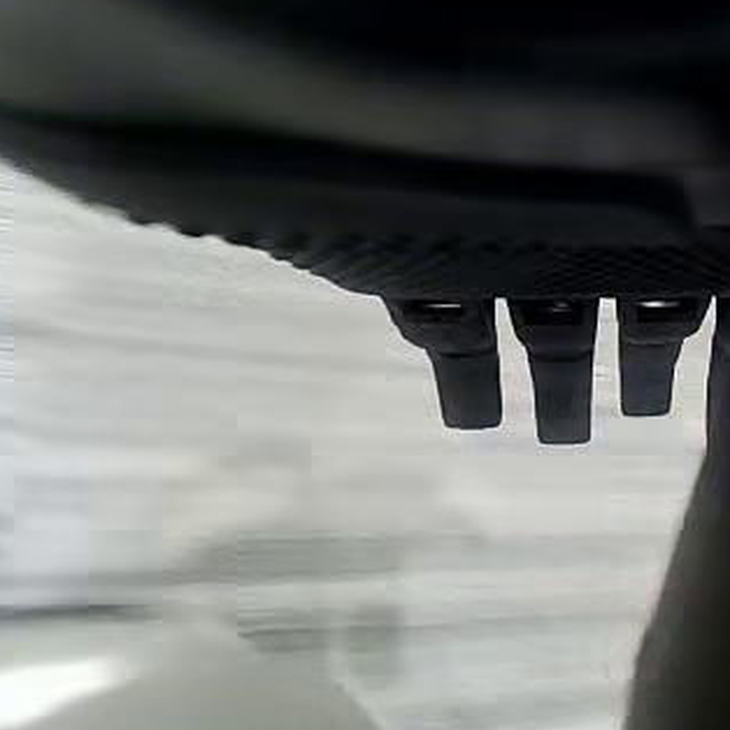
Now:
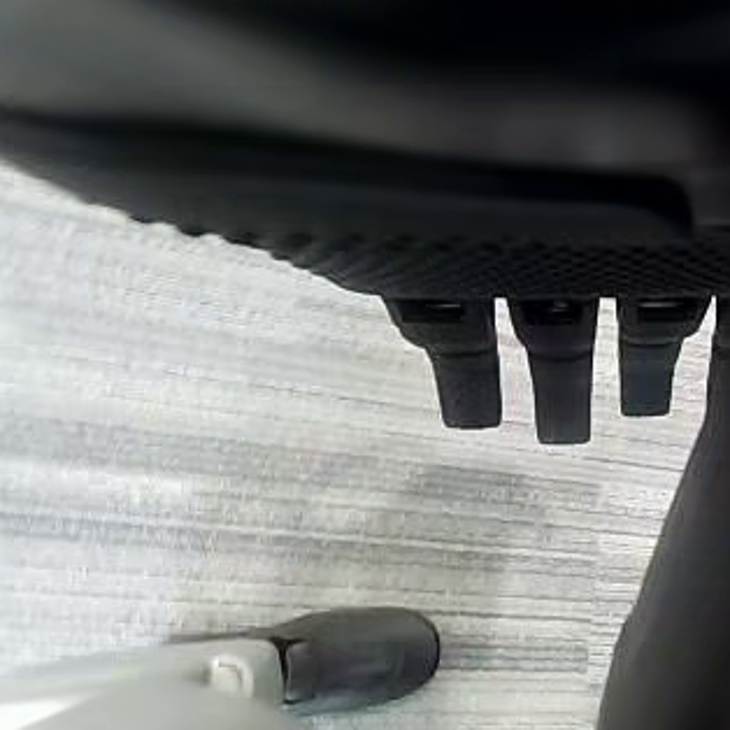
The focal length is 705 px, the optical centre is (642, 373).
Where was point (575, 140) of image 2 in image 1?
on the gripper
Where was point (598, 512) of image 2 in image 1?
hidden
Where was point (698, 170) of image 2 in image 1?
on the gripper
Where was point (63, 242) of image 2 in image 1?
[201, 360]
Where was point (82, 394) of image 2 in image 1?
[241, 502]
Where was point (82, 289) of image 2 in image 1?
[225, 403]
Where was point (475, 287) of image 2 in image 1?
on the gripper
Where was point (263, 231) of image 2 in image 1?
on the gripper
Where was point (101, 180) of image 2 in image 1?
on the gripper
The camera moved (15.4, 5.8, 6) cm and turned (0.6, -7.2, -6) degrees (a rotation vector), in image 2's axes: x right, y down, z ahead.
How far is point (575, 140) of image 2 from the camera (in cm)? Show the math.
Same point in image 1: it moves with the camera, so can't triangulate
Depth ≈ 5.4 cm
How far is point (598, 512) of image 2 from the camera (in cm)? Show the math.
Same point in image 1: hidden, so can't triangulate
Depth ≈ 57.9 cm
